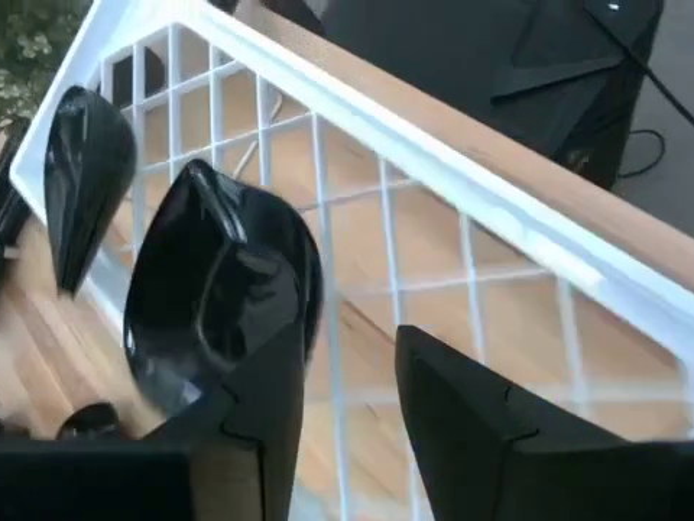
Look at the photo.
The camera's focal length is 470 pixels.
Operator: What would it take, sideways and vertically, for the arm to point at the slim teardrop? Answer in mm.
Robot: left by 109 millimeters and up by 21 millimeters
Operator: How far off is the rounded bowl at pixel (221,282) from the hand's fingertips? Answer in mm.
Robot: 70 millimeters
Operator: Given the gripper's current pointing direction, how far ahead of the fingertips is the slim teardrop? Answer in mm.
Robot: 109 millimeters
